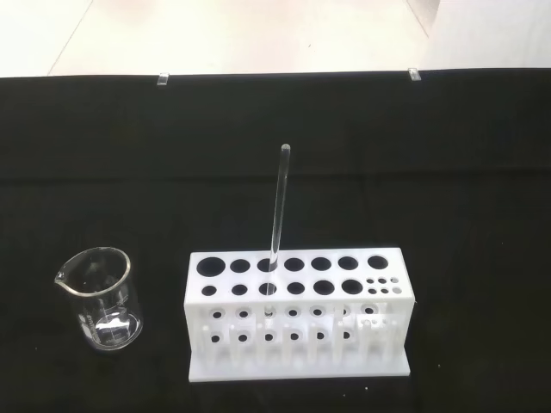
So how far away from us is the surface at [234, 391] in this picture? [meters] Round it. I'd estimate 0.54 metres.
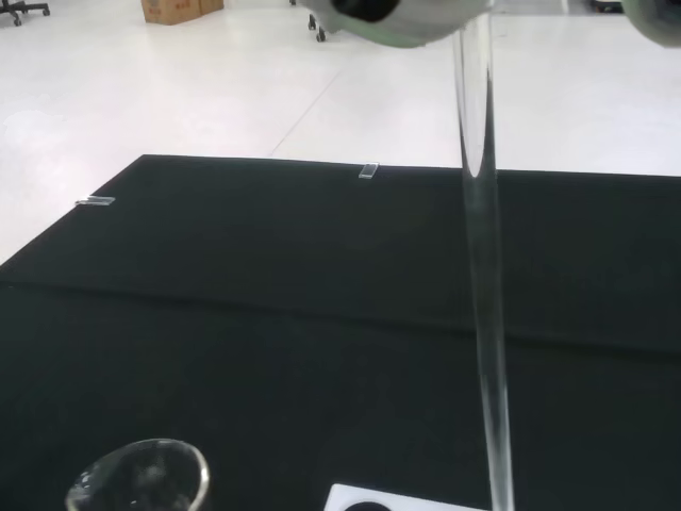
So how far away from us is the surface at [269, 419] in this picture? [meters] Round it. I'd estimate 0.49 metres.
